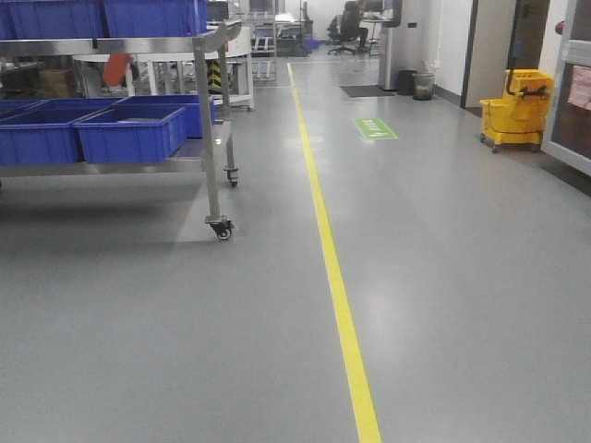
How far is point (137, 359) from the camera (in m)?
1.40
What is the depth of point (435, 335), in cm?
146.7
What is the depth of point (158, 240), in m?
2.15
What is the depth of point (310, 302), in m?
1.66
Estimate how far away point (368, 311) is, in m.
1.59
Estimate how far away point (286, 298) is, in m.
1.69
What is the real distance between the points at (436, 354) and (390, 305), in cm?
28.3
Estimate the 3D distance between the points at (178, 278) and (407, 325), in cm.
92.0
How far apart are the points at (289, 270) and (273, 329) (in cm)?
42.6
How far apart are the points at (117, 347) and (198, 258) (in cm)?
57.8
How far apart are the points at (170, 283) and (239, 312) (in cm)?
35.1
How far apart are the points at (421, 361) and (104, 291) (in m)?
1.20
